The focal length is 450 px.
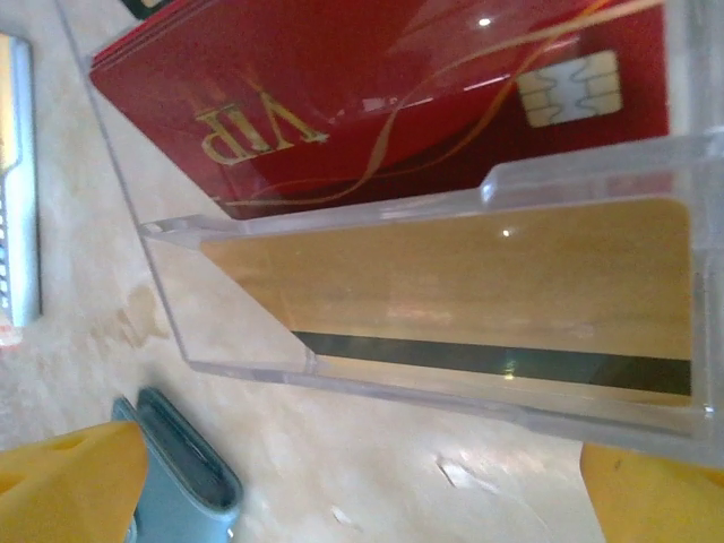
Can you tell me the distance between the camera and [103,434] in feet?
0.267

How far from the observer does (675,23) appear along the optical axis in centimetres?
7.5

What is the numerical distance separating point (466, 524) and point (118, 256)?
0.608ft

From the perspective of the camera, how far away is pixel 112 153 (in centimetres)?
19.5

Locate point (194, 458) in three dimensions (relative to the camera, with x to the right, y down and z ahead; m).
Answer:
(-0.070, 0.076, 0.185)

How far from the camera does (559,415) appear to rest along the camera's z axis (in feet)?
0.325

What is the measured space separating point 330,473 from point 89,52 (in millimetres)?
201

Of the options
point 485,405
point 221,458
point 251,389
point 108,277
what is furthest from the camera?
point 108,277

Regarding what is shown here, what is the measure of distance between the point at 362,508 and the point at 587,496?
0.071 metres

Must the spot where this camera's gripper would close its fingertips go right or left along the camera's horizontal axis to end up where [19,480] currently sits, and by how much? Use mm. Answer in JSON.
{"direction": "left", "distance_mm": 54}

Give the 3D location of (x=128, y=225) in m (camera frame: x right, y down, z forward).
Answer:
(-0.105, -0.023, 0.198)

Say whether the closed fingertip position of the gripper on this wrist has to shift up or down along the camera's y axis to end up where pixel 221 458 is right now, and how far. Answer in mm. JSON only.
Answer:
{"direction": "down", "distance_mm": 41}

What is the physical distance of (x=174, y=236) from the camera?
0.177 meters

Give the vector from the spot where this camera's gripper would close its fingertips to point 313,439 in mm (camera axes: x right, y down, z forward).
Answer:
(-17, 20, 58)

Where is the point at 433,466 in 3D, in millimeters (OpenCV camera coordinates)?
(20, 53, 124)

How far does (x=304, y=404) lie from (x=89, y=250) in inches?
5.97

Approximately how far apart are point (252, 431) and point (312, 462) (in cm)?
3.1

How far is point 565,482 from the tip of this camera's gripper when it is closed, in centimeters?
4.9

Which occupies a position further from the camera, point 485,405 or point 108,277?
point 108,277

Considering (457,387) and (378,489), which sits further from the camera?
(378,489)

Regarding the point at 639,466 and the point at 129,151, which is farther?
the point at 129,151

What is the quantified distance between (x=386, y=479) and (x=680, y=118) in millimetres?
117

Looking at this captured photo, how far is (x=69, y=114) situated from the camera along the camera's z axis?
0.213 m

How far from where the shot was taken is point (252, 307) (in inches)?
6.18

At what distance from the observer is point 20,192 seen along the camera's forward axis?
0.792 feet

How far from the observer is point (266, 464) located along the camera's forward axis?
6.64 inches

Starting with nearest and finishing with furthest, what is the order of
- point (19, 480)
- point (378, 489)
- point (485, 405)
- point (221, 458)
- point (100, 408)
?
point (19, 480)
point (485, 405)
point (378, 489)
point (221, 458)
point (100, 408)
